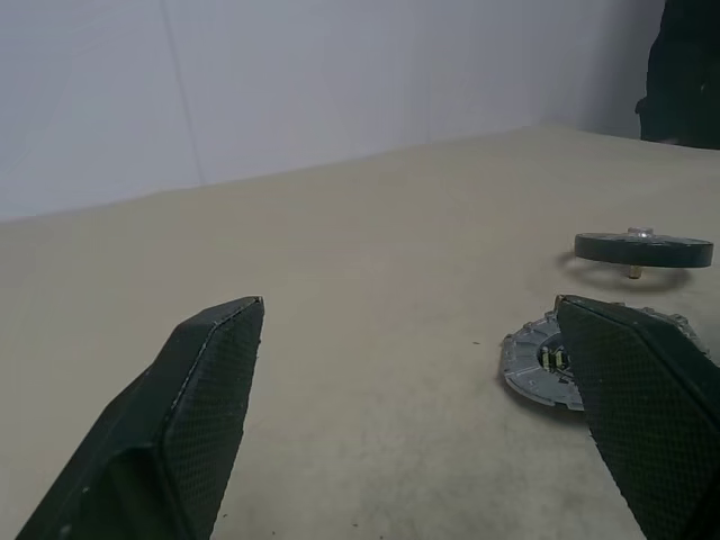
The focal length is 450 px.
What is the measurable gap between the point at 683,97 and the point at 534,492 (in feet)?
3.108

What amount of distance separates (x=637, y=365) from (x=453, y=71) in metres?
0.837

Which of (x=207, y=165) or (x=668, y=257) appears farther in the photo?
(x=207, y=165)

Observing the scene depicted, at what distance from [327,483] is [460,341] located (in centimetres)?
12.3

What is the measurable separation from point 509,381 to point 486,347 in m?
0.050

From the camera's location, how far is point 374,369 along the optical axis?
255mm

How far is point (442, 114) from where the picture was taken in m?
0.825

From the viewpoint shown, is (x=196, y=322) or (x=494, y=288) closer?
(x=196, y=322)

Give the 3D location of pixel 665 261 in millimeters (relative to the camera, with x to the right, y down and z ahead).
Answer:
(195, -7, 280)

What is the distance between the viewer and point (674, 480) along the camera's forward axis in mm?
65

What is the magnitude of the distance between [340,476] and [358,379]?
0.064 m

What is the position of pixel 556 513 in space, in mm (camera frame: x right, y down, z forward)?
(74, 91, 166)

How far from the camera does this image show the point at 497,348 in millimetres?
262

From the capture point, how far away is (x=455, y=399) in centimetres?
22.7

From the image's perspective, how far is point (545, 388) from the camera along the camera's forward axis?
0.201 metres

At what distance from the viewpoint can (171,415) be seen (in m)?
0.060

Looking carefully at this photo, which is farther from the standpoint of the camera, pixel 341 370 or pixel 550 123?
pixel 550 123

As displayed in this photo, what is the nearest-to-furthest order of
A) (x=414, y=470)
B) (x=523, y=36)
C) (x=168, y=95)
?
1. (x=414, y=470)
2. (x=168, y=95)
3. (x=523, y=36)

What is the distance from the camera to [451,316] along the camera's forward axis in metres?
0.299

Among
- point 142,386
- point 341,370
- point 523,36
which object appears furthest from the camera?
point 523,36

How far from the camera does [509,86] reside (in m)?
0.852

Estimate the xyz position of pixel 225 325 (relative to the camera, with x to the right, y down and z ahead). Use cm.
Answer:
(-2.4, 1.0, 8.0)

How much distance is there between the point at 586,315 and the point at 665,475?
1.30 inches
